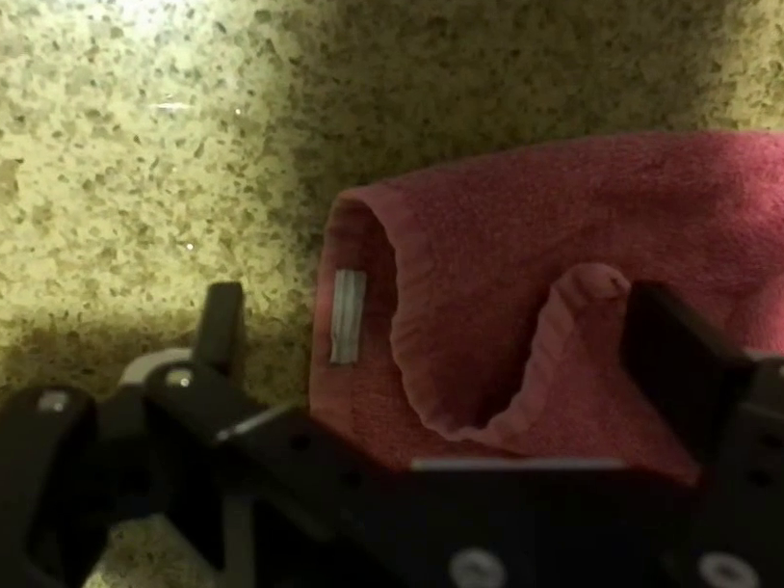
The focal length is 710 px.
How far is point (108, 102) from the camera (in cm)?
19.9
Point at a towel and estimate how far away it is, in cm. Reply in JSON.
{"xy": [660, 193], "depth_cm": 22.6}
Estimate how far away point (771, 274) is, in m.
0.234
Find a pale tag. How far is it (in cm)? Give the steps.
Location: (348, 316)
Endpoints: (342, 365), (351, 269)
Apparent size = √((351 - 342)² + (365 - 269)²) = 96 px
True size ≈ 3.0 cm
Distance = focal length × true size / apparent size = 710 × 3.0 / 96 = 22.2 cm
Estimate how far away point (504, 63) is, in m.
0.223
